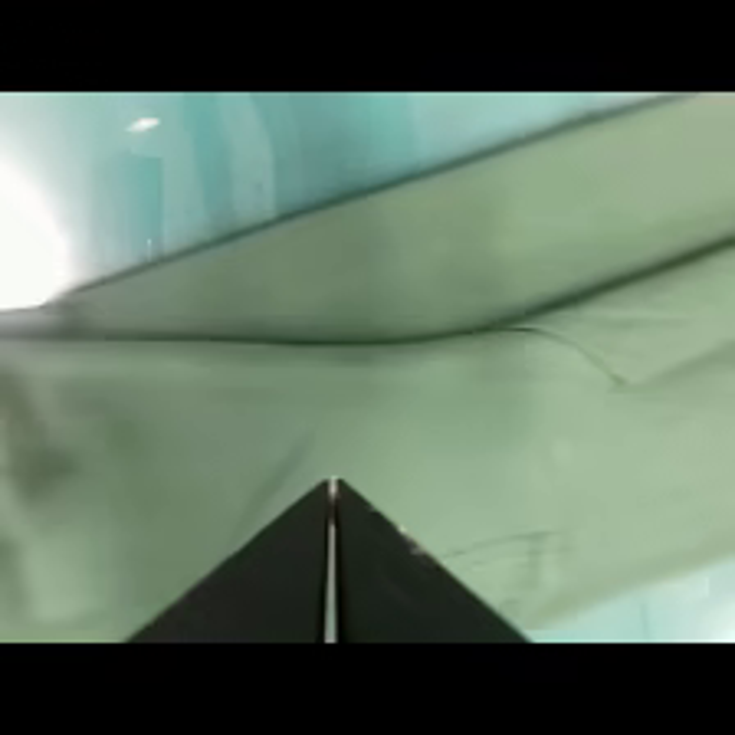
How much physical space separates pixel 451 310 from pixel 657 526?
0.120 m

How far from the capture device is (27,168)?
0.222 m

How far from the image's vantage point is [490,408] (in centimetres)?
26.8

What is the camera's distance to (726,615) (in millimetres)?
314

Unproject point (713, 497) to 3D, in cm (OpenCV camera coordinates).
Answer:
(14.1, 4.5, 30.0)

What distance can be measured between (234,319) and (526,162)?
108 millimetres

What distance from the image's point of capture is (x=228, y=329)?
0.243 meters

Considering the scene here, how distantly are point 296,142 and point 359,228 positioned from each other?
32mm

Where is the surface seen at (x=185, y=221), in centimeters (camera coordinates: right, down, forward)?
(-4.6, -4.7, 23.3)

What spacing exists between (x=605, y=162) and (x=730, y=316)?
0.075 meters

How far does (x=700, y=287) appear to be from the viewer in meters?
0.279

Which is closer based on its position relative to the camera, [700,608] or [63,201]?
[63,201]

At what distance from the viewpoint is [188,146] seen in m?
0.229

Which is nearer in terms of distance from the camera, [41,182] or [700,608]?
[41,182]

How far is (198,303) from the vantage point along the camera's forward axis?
0.784 ft

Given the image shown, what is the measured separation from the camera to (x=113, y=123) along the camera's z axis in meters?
0.224

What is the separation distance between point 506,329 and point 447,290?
26mm

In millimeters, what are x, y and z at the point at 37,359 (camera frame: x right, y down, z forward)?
(-89, -6, 230)

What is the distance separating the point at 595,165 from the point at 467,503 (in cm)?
12.2

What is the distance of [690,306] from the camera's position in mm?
279
